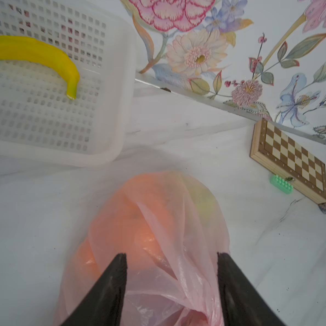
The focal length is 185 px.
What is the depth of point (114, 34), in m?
0.322
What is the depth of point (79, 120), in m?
0.319
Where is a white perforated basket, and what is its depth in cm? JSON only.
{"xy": [11, 120], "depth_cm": 27.6}
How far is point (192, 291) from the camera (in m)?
0.162
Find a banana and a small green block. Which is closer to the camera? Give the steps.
Banana: pixel (26, 54), depth: about 30.3 cm
Small green block: pixel (281, 184), depth: about 45.7 cm
Compare the depths: 30.3 < 45.7
Closer: banana
